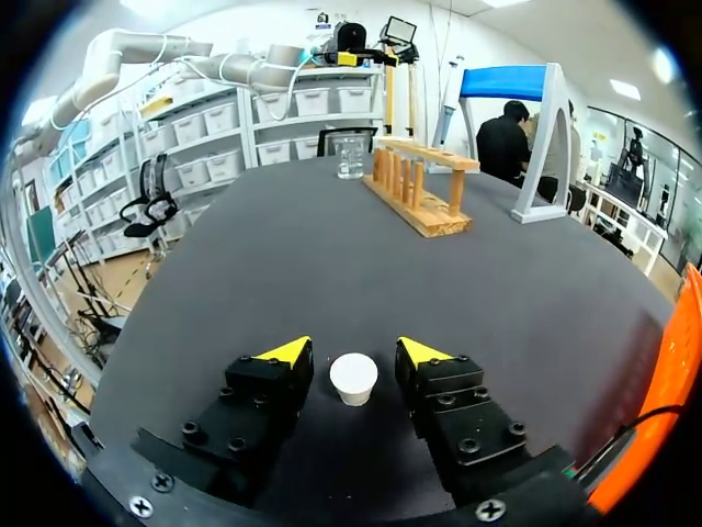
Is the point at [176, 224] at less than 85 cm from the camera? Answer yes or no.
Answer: no
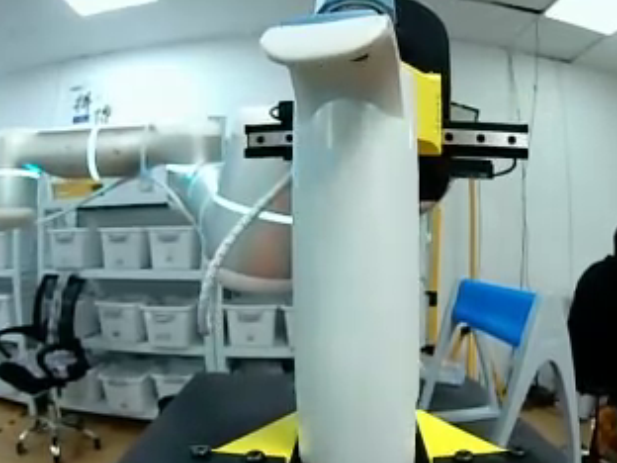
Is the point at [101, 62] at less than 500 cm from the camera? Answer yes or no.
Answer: yes
